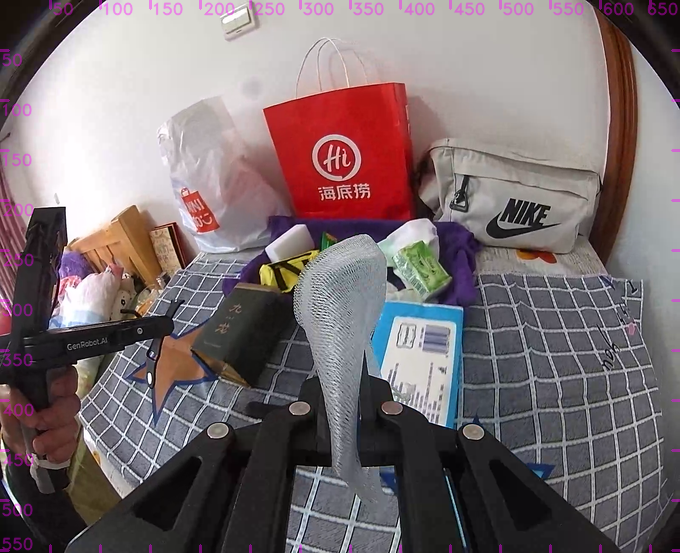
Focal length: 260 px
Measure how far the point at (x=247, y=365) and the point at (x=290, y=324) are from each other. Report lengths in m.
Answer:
0.096 metres
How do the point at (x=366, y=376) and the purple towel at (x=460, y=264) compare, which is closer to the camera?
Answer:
the point at (x=366, y=376)
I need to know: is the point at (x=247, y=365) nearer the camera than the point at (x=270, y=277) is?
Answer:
yes
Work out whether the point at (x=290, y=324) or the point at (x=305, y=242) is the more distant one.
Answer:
the point at (x=305, y=242)
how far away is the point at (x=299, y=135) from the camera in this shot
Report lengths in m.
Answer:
0.389 metres
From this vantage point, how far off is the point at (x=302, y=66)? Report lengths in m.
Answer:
0.385 metres
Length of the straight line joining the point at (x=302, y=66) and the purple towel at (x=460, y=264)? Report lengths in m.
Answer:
0.491 metres
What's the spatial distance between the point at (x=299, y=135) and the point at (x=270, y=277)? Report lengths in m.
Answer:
0.249 metres
